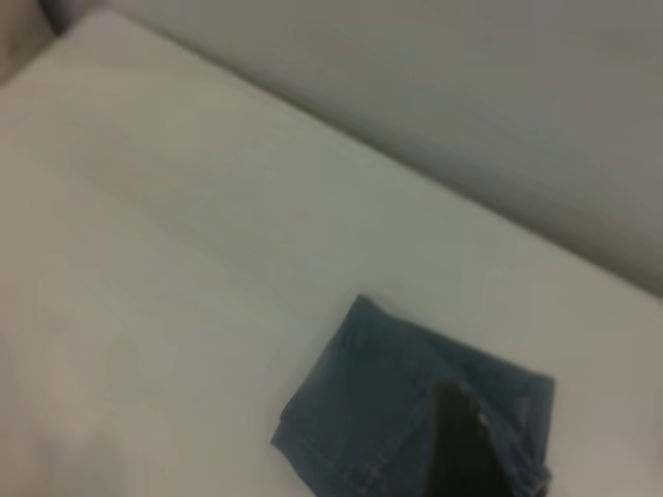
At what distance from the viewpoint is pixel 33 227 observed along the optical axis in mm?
718

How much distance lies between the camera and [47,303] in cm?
67.8

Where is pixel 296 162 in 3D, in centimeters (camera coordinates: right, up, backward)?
(-3.4, 10.7, -73.3)

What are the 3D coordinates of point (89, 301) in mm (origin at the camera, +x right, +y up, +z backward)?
(-251, -51, -676)

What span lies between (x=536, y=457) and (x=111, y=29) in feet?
2.36

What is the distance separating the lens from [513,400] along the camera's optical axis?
1.977ft

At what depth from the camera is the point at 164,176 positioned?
73.3 centimetres

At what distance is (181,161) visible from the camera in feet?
2.43

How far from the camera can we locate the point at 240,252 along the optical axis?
689mm

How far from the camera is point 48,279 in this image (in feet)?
2.26

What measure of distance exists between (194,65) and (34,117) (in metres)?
0.20

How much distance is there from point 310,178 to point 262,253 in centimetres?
10.6

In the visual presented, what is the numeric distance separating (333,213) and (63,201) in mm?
310

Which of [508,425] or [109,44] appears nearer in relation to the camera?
[508,425]

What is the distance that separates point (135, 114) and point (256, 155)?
16.4cm

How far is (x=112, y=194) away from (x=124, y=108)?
4.74 inches

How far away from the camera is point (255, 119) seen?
0.76 meters

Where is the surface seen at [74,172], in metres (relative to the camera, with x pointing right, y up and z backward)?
(-0.295, 0.096, -0.744)

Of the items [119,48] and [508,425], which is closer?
[508,425]

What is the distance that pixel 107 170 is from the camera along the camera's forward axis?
74.2cm
